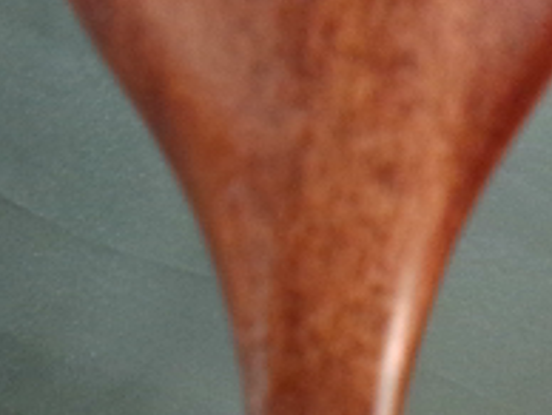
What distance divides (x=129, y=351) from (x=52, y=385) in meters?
0.057

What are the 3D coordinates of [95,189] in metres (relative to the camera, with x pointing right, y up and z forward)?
(-0.101, 0.010, 0.484)

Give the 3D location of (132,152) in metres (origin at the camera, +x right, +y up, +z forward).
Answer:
(-0.079, 0.031, 0.474)

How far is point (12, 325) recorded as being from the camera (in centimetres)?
52.2

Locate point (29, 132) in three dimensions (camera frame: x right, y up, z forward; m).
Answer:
(-0.135, 0.042, 0.473)

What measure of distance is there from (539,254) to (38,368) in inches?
11.97

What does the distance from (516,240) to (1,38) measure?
0.297 metres

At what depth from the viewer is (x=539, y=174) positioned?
468 millimetres

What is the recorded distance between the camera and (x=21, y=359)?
1.743ft

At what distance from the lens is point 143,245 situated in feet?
1.627

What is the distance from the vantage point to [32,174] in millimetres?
482

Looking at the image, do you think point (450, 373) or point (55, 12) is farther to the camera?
point (450, 373)

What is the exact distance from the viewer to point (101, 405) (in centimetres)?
54.2

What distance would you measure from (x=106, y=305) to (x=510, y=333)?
23.5cm

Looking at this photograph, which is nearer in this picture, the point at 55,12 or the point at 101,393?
the point at 55,12

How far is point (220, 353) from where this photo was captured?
0.522m

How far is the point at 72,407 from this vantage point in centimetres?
54.4

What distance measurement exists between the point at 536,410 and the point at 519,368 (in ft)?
0.106

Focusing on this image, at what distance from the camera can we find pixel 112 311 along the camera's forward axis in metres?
0.515

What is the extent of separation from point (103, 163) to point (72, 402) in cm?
16.4
